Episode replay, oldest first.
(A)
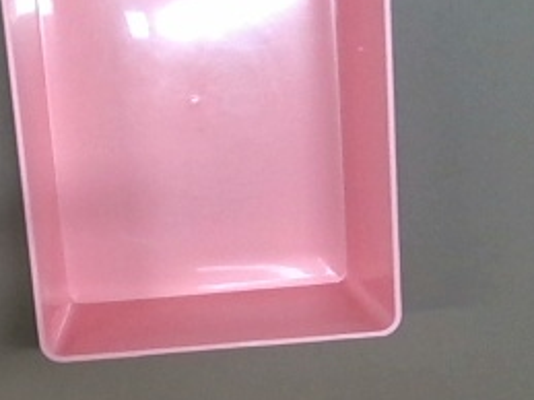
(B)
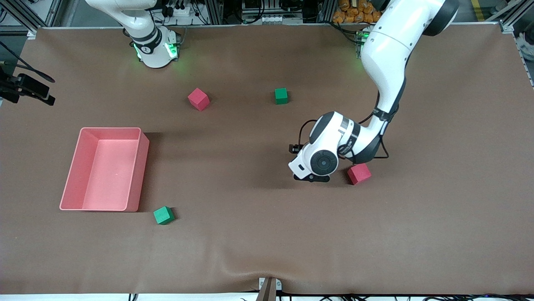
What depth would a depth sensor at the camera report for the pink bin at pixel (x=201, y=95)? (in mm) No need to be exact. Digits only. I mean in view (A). 603
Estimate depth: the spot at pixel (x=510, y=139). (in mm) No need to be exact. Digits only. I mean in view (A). 644
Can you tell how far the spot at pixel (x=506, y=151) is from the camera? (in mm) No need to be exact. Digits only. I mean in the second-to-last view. 645
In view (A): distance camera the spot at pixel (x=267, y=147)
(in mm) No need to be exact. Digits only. 617
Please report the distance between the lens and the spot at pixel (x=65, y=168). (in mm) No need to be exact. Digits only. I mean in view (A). 597
